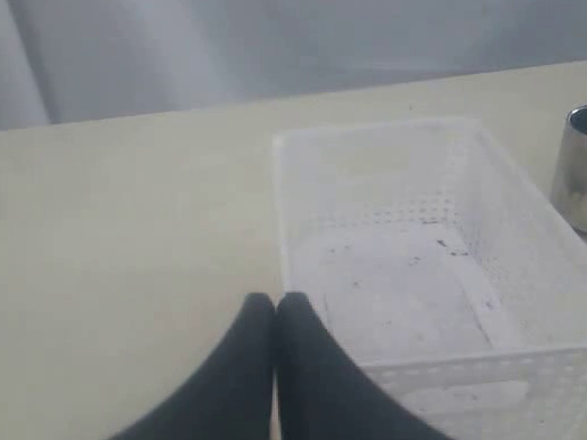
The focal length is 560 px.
| real distance pixel 407,108 to pixel 222,107 | 22 centimeters |
| pixel 257,350 depth estimate | 9 centimeters |
| pixel 557,143 distance from lens | 55 centimeters |
| direct distance pixel 57,89–pixel 341,237 | 46 centimeters |
| pixel 341,237 observed depth | 43 centimeters |
| pixel 407,108 camera range | 64 centimeters |
| pixel 57,89 depth (from camera) | 70 centimeters |
